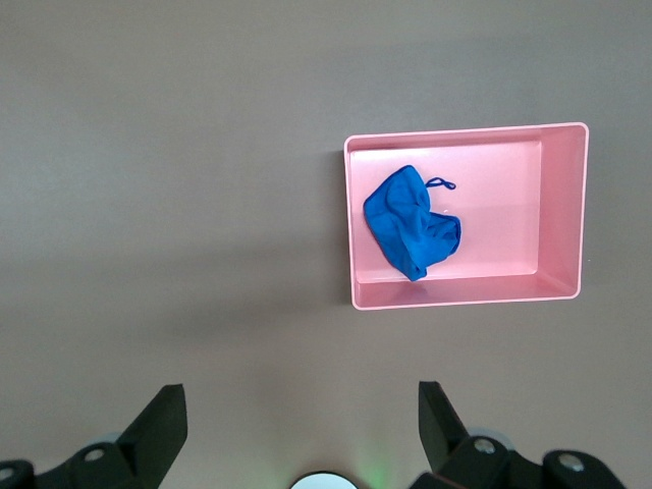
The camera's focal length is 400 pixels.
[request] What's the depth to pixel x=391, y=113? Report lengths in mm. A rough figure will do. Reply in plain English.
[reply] Maybe 604 mm.
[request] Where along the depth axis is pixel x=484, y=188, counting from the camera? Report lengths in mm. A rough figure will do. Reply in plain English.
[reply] Looks like 623 mm.
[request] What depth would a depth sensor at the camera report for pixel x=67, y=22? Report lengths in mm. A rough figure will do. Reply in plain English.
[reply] 590 mm from the camera.
